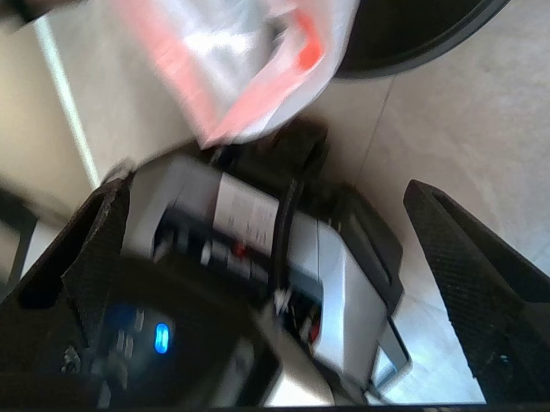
Compute the depth of pixel <546, 239> in camera coordinates. (in inches)

24.2 inches

Determine whether pixel <442, 173> is located at a distance greater than 20 inches from the camera.

yes

In this image, which is closer: pixel <75, 161> or pixel <330, 245>?

pixel <330, 245>

